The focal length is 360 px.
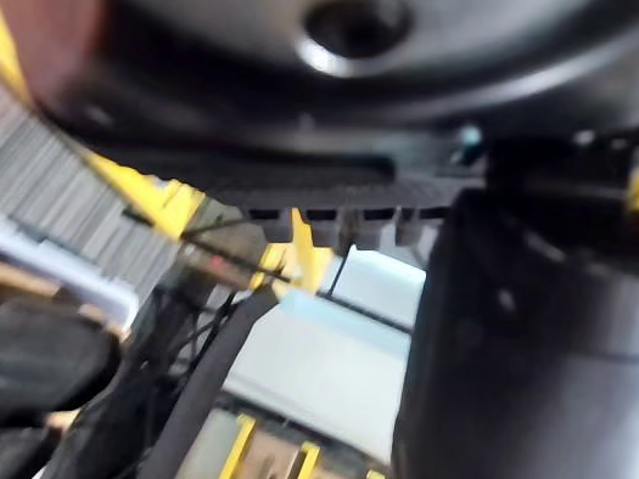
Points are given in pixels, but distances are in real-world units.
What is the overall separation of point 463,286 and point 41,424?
0.635 meters

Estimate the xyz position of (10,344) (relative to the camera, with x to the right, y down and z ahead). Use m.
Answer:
(-0.323, 0.111, 0.398)

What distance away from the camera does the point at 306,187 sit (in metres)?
0.069

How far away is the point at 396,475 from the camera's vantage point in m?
0.066

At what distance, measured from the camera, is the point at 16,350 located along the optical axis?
407mm

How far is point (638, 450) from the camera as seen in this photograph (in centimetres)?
4.1

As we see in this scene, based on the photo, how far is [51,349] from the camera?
1.510 feet

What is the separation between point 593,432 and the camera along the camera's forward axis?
4.2 centimetres

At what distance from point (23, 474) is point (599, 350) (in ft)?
2.252

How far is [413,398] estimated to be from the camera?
0.197 feet

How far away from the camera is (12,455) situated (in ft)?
1.484

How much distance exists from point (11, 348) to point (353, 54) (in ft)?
1.651

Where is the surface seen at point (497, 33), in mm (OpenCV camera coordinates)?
(20, -23, 41)

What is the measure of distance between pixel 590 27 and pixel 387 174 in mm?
30

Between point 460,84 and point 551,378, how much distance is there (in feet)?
0.128

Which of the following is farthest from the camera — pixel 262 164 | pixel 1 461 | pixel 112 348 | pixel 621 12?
pixel 112 348

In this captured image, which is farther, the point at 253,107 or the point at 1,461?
the point at 1,461

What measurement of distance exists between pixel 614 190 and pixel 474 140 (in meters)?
0.019

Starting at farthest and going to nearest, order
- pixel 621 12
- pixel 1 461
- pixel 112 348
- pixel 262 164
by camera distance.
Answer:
pixel 112 348 → pixel 1 461 → pixel 262 164 → pixel 621 12

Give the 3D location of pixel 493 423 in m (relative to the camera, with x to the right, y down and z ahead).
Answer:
(0.025, 0.026, 0.047)

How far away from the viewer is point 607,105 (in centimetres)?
4.4

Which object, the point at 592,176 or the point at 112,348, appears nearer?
the point at 592,176

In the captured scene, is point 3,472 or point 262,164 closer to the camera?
point 262,164
